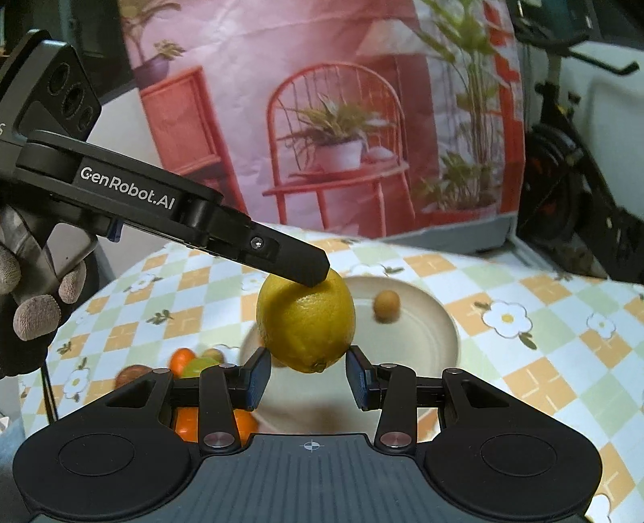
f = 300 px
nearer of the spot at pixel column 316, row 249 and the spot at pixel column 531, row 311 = spot at pixel column 316, row 249
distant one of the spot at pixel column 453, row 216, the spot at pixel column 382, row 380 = spot at pixel column 453, row 216
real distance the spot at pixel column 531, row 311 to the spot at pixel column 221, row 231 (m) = 0.317
